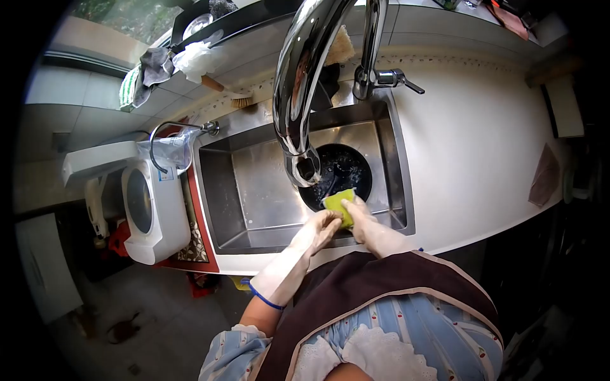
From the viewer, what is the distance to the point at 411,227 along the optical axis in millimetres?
481

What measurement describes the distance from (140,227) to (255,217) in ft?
1.66

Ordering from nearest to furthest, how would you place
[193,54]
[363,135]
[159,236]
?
[193,54] < [159,236] < [363,135]

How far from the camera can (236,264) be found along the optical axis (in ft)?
2.08

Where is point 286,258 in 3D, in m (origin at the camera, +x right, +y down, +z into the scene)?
(-0.057, 0.151, 0.406)

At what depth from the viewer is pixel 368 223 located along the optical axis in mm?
425

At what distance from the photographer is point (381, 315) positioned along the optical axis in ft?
0.71

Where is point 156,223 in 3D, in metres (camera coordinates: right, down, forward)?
(-0.464, 0.101, 0.442)

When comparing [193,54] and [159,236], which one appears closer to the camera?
[193,54]

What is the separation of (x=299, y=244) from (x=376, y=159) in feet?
1.41

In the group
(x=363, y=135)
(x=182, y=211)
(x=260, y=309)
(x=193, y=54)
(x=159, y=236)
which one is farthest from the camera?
(x=363, y=135)

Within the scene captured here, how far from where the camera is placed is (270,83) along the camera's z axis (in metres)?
0.50

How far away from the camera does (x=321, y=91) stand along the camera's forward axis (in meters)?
0.47

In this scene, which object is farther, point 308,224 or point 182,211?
point 182,211

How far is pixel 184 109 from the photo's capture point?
520 mm

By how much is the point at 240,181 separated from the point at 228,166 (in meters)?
0.08

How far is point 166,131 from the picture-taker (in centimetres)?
57.3

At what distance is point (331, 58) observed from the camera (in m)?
0.35

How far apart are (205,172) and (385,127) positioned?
648 millimetres

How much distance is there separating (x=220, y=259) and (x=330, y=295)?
49.4cm

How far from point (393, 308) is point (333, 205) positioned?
1.128 feet

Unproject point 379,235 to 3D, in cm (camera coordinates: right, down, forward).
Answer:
(14.8, 10.3, 40.8)

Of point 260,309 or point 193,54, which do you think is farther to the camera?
point 260,309
